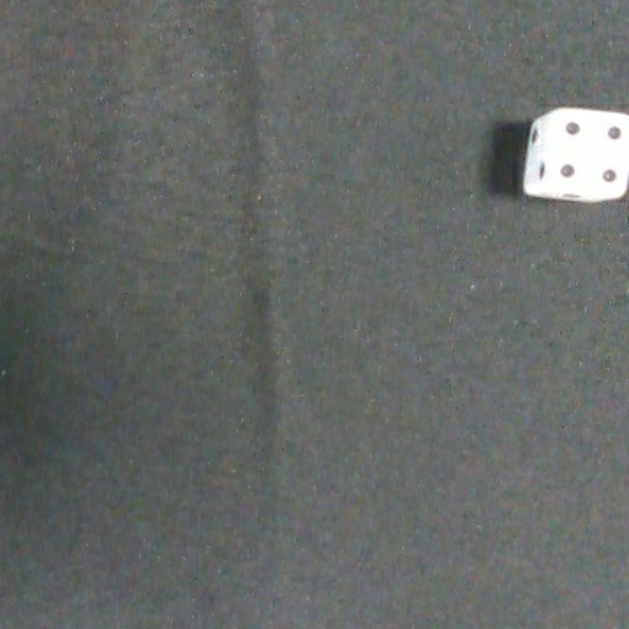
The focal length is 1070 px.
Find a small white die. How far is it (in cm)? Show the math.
Position in the image: (578, 154)
Edges: (574, 201), (582, 108)
Span in pixels = √((582 - 574)² + (201 - 108)²) = 93 px
Physical span ≈ 1.9 cm
Depth = focal length · physical span / span in pixels = 1070 · 1.9 / 93 = 21.9 cm
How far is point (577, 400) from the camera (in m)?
0.23
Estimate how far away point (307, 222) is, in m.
0.23
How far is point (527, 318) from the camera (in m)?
0.23
